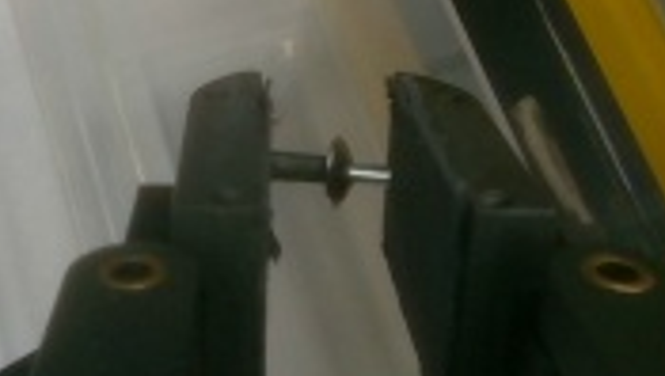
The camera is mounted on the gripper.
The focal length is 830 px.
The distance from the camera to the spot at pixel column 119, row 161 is 13.7 centimetres.
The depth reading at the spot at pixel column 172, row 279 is 7.1 centimetres.
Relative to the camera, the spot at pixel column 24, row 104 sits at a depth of 23.9 centimetres.
